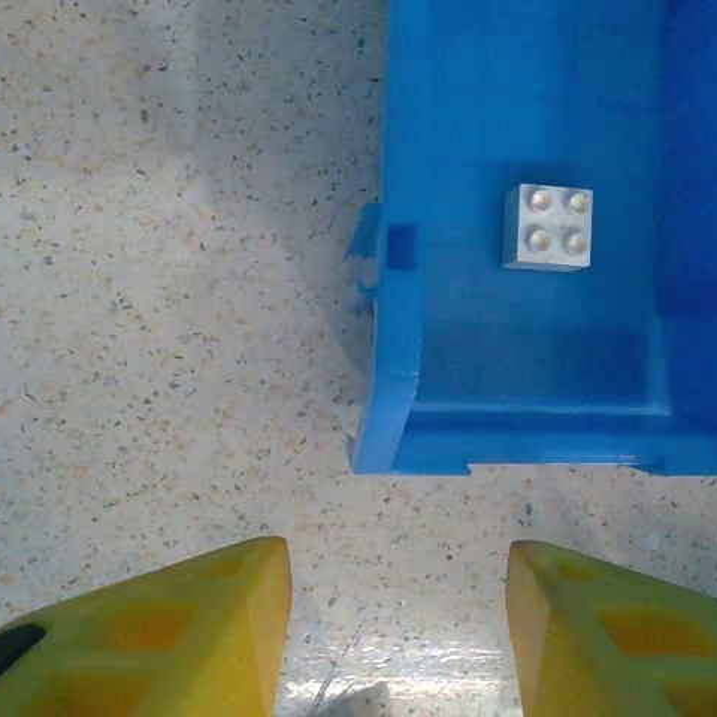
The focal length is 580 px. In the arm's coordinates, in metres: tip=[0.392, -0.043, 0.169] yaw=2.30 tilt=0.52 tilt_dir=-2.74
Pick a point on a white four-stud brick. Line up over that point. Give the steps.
White four-stud brick: at (551, 226)
Going straight down, the gripper lands at: (334, 444)
Gap right in the picture: about 0.086 m
Gap up in the picture: about 0.090 m
Picture right, in the arm's axes = (cos(yaw), sin(yaw)) = (cos(2.30), sin(2.30)) = (-0.666, 0.746)
Picture up, in the arm's axes = (-sin(yaw), cos(yaw)) = (-0.746, -0.666)
Move = gap right * picture right + gap up * picture up = 0.086 * (-0.666, 0.746) + 0.090 * (-0.746, -0.666) = (-0.124, 0.004) m
New position = tip + move = (0.392, -0.043) + (-0.124, 0.004) = (0.268, -0.039) m
Length of the move = sqrt((-0.124)^2 + 0.004^2) = 0.124 m
Lined up already (within 0.02 m)? 0.124 >= 0.02, so no
